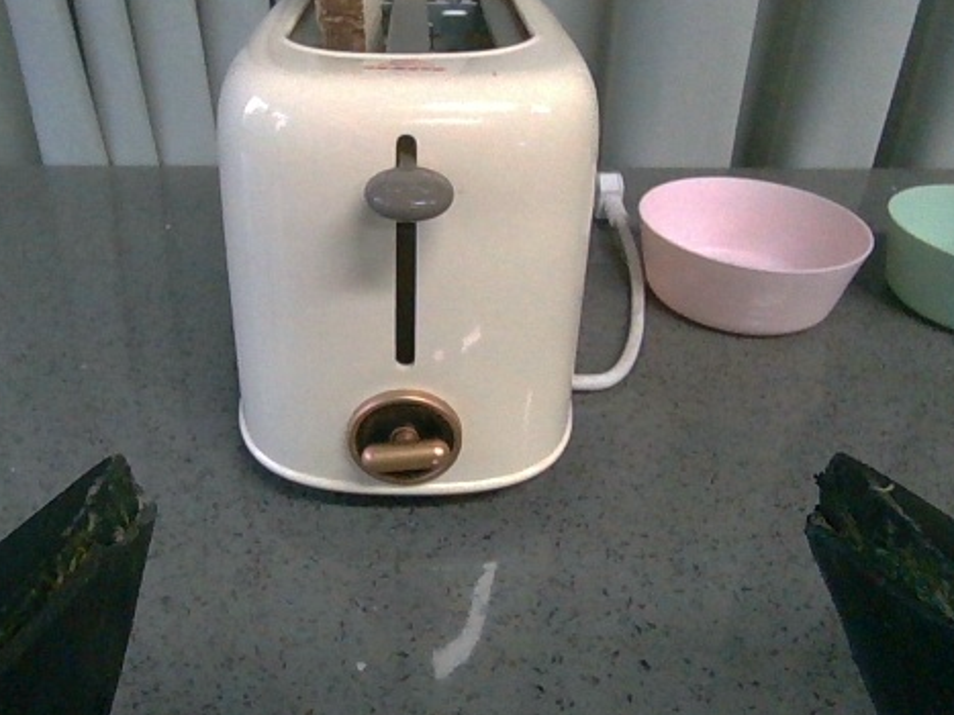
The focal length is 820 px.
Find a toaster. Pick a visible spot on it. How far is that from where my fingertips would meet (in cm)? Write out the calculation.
Where the fingertips would meet: at (474, 444), depth ≈ 10.2 cm
Toaster: at (407, 186), depth ≈ 22.0 cm
Forward = object depth − fingertip depth = 22.0 − 10.2 = 11.8 cm
Right of the fingertips ≈ -0.6 cm
Down from the fingertips ≈ -4.8 cm
Straight-line distance = √(forward² + right² + down²) = √(11.8² + (-0.6)² + (-4.8)²) = 12.8 cm
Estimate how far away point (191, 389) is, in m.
0.38
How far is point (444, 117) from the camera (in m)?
0.24
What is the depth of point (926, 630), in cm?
7.9
